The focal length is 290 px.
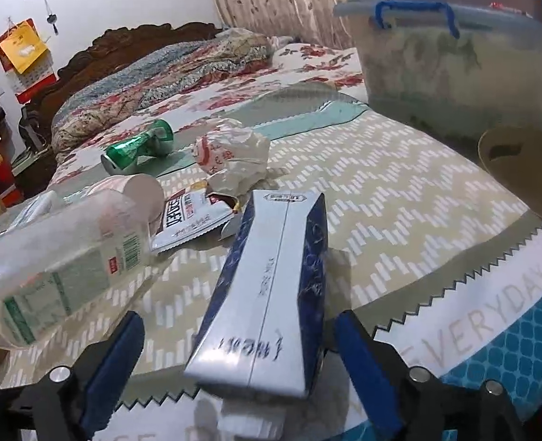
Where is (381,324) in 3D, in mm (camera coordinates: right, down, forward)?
(62, 55, 144)

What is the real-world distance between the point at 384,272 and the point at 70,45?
2552 mm

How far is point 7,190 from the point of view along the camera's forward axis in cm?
138.1

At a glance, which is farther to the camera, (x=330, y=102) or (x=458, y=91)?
(x=330, y=102)

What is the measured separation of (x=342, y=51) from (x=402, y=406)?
1446 millimetres

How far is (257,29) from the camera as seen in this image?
1.764 meters

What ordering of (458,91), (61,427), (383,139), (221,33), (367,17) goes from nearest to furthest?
(61,427) < (383,139) < (458,91) < (367,17) < (221,33)

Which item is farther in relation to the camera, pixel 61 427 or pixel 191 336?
pixel 191 336

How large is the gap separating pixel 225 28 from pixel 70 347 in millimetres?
2632

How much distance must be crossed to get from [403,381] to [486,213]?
0.193 m

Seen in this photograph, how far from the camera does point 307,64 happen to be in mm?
1218

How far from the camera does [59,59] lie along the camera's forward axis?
5.120 feet

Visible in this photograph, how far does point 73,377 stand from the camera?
0.059m

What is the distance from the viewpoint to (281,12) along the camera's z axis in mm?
1461

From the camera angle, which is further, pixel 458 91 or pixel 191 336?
pixel 458 91

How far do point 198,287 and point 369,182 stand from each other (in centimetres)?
17.3

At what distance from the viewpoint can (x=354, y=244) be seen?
0.196 meters

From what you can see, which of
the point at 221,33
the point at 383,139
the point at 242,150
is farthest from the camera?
the point at 221,33

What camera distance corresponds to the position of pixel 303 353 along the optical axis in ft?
0.309

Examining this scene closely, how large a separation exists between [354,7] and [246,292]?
0.553m

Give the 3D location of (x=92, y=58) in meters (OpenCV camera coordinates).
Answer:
(-1.324, -1.302, 1.680)

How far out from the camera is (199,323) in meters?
0.165

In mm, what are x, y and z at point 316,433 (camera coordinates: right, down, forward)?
(24, 94, 104)
